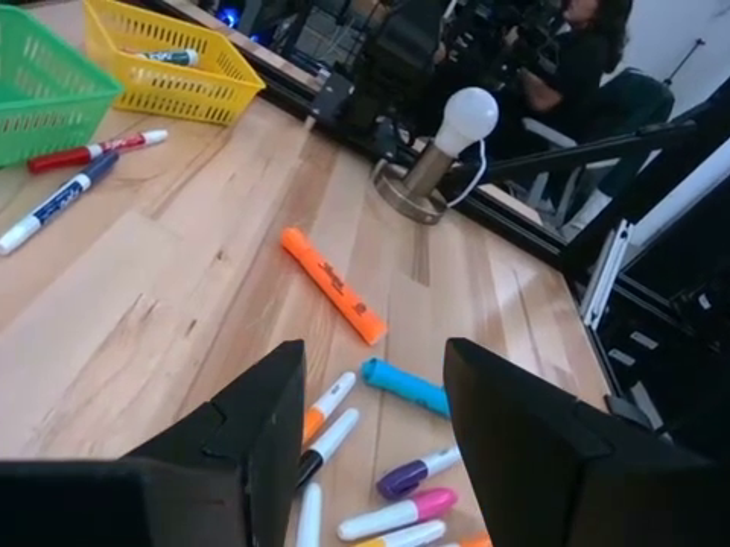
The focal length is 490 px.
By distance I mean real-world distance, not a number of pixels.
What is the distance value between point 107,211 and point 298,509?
23.7cm

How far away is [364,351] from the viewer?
37.5 cm

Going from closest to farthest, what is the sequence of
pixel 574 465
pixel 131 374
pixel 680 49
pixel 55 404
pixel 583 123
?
pixel 574 465 < pixel 55 404 < pixel 131 374 < pixel 583 123 < pixel 680 49

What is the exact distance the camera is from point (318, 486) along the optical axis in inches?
10.39

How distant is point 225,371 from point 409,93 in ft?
1.46

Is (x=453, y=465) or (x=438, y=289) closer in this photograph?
(x=453, y=465)

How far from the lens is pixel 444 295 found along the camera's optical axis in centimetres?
50.3

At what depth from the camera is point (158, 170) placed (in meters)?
0.40

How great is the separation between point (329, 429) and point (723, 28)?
4945mm

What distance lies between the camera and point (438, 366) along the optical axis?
1.347 feet

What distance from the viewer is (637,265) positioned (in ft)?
10.36

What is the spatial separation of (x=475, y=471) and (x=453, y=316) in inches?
15.60

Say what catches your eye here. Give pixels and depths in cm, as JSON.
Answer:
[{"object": "blue marker", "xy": [58, 205], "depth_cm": 30.5}]

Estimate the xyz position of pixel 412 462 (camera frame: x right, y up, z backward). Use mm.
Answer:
(30, -119, -309)

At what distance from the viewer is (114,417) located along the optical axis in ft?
0.78

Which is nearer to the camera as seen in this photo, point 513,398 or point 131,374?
point 513,398

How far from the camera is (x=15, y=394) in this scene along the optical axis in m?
0.22

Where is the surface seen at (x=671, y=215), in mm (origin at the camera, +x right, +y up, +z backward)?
(1933, 369, -3217)
